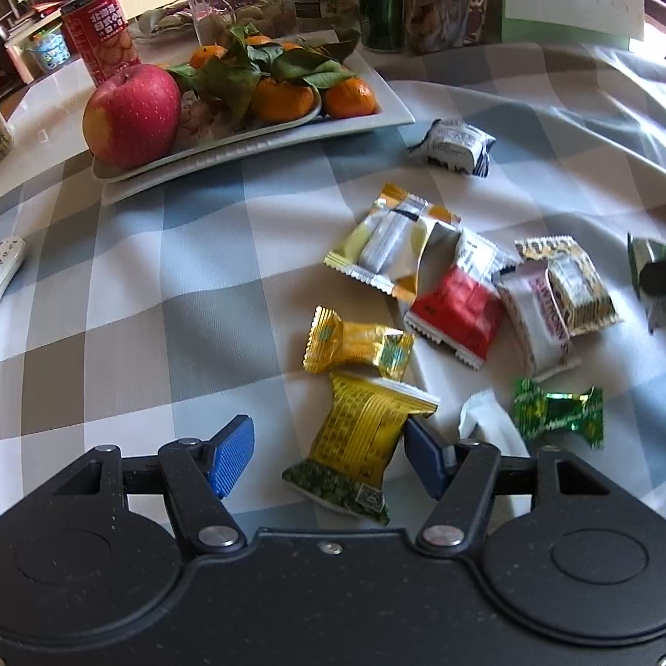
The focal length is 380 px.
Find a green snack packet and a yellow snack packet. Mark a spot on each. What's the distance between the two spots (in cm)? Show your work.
Green snack packet: at (538, 412), depth: about 16.2 cm
Yellow snack packet: at (355, 442), depth: about 15.4 cm
Offset across the image: about 8.9 cm
Depth offset = 16.2 - 15.4 = 0.8 cm
Total distance = sqrt(offset across the image^2 + depth offset^2) = sqrt(8.9^2 + 0.8^2) = 8.9 cm
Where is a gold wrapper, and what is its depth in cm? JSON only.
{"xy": [384, 248], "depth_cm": 20.0}
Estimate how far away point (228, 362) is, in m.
0.197
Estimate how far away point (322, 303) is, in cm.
20.8
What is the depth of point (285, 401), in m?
0.186
